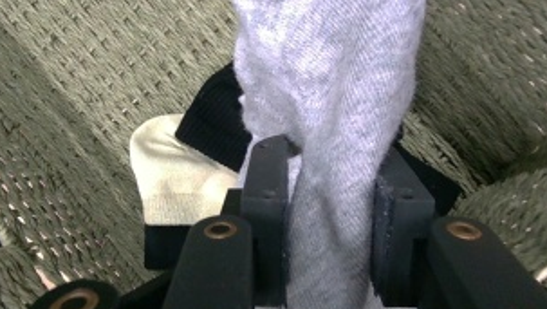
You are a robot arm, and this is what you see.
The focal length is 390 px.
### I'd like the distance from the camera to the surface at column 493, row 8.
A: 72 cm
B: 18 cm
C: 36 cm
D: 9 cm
B

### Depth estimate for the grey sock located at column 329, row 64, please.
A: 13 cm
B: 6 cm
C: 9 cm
C

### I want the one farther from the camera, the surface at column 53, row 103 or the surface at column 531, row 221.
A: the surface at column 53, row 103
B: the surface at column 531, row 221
A

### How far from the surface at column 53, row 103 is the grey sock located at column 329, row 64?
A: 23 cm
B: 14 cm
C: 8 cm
A

